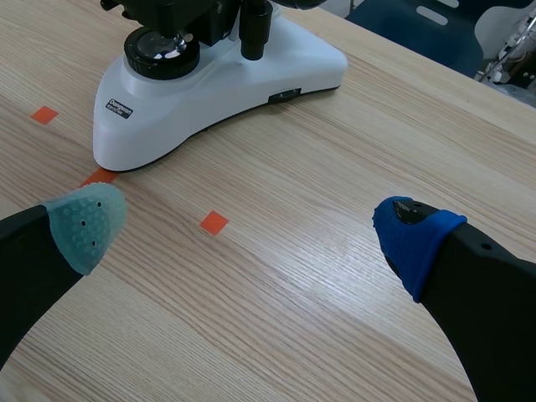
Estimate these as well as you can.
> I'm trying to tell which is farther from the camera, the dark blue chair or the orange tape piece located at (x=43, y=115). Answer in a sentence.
It would be the dark blue chair.
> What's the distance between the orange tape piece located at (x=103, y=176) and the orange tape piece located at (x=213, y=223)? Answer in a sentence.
It comes to 116 mm.
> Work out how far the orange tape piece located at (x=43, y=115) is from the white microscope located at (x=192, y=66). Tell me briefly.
About 175 mm, straight-line.
